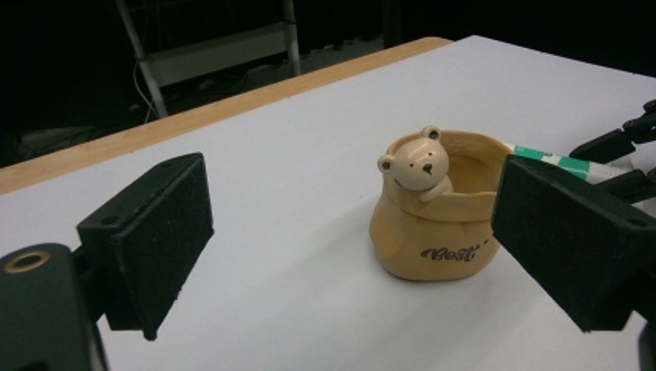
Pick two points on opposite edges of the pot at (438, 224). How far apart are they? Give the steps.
True size ≈ 9.9 cm
Edge pixels: (427, 279), (449, 130)
Size in the image = √((449 - 427)² + (279 - 130)²) = 151 px
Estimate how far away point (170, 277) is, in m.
0.08
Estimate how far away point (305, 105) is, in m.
0.43
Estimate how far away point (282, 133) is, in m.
0.38
